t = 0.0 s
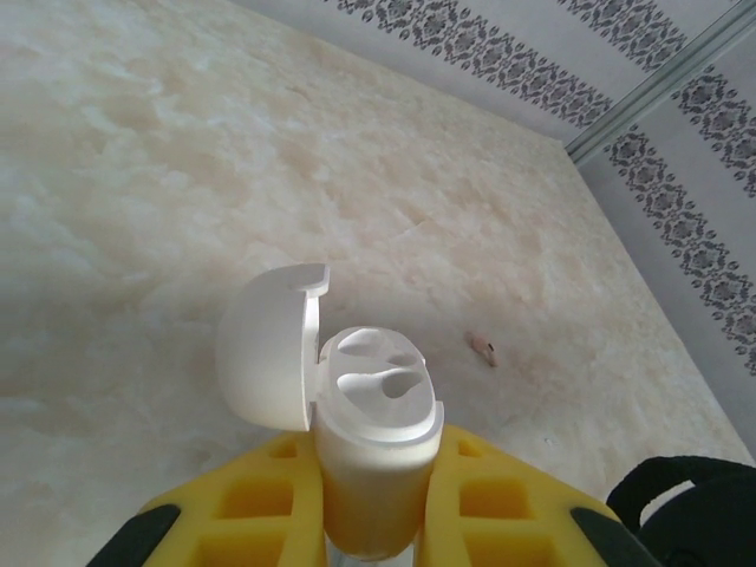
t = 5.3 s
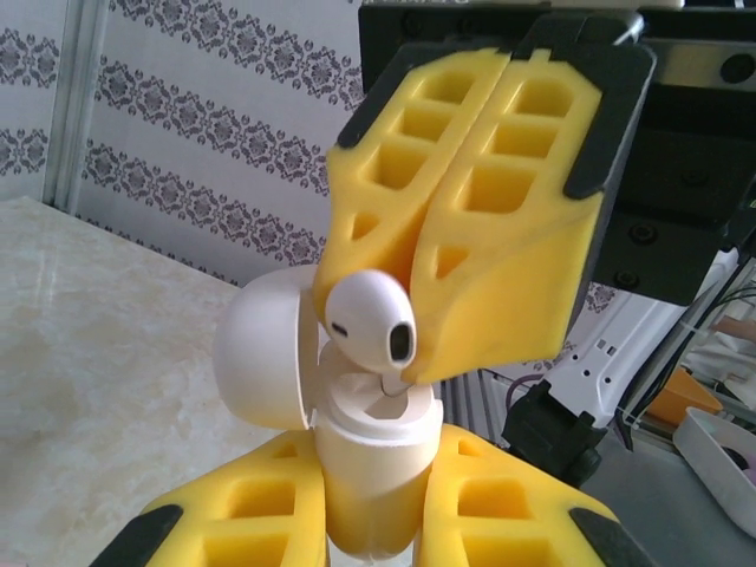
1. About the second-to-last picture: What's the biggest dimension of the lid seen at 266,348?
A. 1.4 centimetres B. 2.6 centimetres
B. 2.6 centimetres
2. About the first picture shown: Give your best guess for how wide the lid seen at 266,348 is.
1.6 centimetres
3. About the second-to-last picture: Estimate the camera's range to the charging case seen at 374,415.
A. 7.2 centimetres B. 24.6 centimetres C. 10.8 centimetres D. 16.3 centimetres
A. 7.2 centimetres
